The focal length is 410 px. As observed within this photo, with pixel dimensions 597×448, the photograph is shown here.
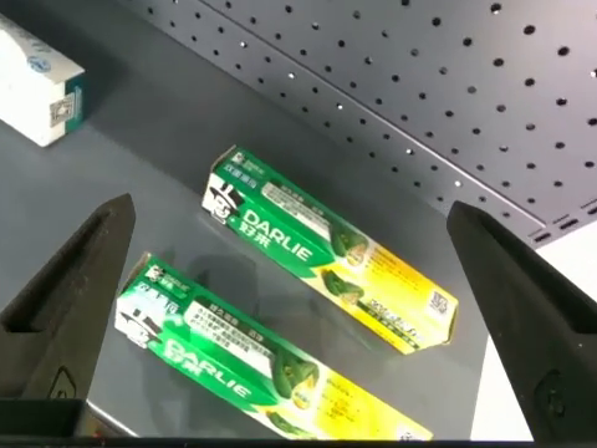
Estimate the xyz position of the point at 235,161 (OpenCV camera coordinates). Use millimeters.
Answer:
(-44, -43, 279)

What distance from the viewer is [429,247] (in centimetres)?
36.8

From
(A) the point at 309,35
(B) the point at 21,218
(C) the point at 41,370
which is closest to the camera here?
(C) the point at 41,370

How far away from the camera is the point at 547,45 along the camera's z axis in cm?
26.4

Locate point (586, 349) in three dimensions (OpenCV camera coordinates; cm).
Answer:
(5.2, 2.3, 7.7)

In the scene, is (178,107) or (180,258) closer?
(180,258)

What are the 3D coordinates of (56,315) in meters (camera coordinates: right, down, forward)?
(-0.047, 0.018, 0.076)

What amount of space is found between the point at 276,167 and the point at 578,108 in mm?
218

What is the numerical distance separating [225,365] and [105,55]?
11.37 inches

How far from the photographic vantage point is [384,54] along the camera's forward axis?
1.018 feet

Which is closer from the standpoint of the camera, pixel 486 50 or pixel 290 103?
pixel 486 50

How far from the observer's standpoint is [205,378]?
0.235 m

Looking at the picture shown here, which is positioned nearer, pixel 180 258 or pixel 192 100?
pixel 180 258

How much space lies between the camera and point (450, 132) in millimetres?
334

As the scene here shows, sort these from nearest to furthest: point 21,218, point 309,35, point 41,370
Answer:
point 41,370
point 21,218
point 309,35

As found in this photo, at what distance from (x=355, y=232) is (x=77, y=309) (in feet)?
0.722

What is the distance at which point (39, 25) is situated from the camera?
0.333 metres

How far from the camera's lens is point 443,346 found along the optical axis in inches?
12.87

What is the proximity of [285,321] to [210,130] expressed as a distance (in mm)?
173

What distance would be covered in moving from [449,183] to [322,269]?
15.8 centimetres

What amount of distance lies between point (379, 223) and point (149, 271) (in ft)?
0.689

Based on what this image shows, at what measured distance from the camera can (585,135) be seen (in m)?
0.294

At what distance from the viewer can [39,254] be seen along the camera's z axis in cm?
24.7
